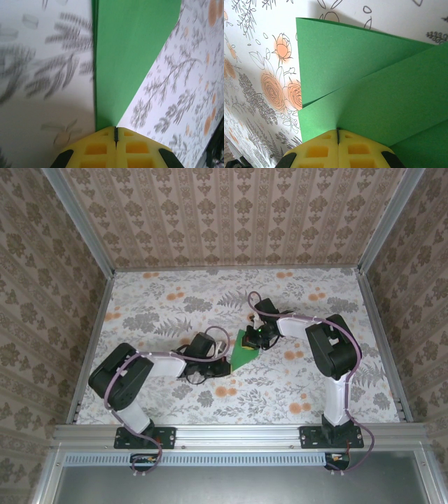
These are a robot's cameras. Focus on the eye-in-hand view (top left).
> How much extra depth does the surface at (161, 122) have over the surface at (105, 124)?
2.0in
> How much extra depth does the surface at (214, 160) have over the surface at (66, 77)?
9.8in
> How much extra depth does the surface at (152, 63) have over the paper at (129, 52)?
0.9in
> How much extra depth does the surface at (203, 160) have over the surface at (61, 52)?
8.7in
